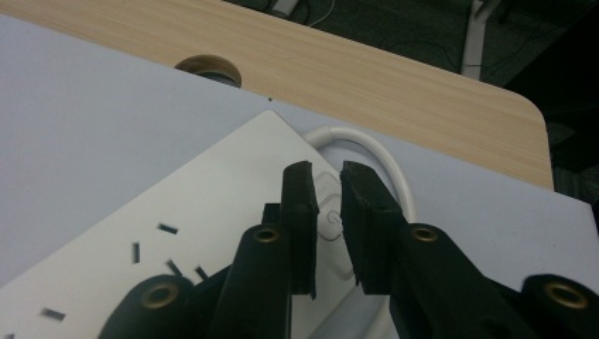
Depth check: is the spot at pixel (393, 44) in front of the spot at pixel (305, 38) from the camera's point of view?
Nope
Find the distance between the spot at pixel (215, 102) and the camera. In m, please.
0.18 m
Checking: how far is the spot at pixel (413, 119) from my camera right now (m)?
0.22 m
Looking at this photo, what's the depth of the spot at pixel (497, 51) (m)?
1.13 m
